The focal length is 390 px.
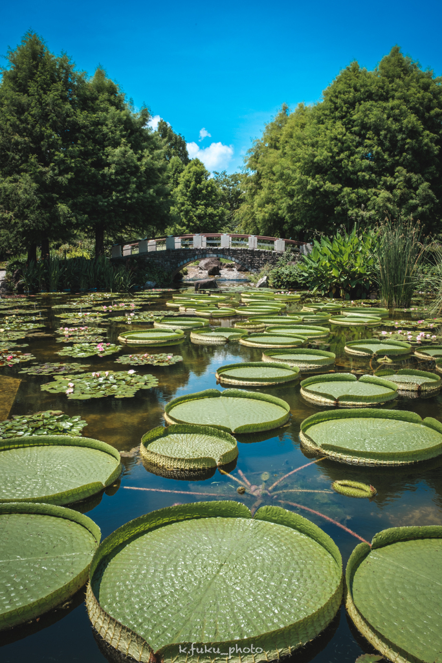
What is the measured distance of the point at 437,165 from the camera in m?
18.9

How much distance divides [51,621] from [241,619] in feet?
1.87

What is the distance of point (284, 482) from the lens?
188 cm

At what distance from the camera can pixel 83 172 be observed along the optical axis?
51.6 ft

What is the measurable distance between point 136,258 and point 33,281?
258 inches

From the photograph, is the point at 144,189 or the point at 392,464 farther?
the point at 144,189

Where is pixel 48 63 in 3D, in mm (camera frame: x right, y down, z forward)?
(-6670, -10355, 15227)

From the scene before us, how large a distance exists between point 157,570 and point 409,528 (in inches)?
33.0

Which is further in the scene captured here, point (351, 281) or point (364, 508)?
point (351, 281)

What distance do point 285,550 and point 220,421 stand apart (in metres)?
1.12

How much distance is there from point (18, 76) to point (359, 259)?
14.5m

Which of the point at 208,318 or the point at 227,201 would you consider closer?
the point at 208,318

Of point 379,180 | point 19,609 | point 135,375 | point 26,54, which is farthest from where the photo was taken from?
point 379,180

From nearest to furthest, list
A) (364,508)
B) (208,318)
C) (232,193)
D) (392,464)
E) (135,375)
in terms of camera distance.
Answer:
1. (364,508)
2. (392,464)
3. (135,375)
4. (208,318)
5. (232,193)

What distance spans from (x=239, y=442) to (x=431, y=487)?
102 cm

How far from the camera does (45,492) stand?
1646 mm

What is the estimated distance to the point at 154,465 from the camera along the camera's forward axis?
2025 millimetres

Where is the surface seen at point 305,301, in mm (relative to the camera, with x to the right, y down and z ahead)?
(2154, -765, 10023)

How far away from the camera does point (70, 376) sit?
353 centimetres

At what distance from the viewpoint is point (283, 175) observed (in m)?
23.4

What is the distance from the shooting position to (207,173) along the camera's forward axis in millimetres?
37125

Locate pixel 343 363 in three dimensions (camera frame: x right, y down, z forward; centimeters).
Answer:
(127, 33, 408)

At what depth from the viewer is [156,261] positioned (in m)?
20.1
